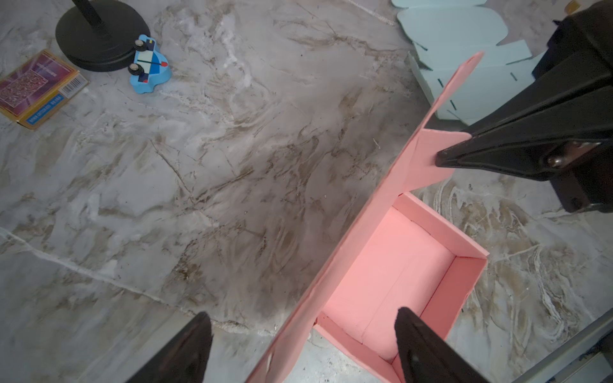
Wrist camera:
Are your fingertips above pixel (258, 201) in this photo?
no
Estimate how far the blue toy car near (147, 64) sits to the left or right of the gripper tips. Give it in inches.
8.0 inches left
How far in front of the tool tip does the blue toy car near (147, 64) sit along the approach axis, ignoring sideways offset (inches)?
10.9 inches
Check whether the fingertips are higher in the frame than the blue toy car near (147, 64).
no
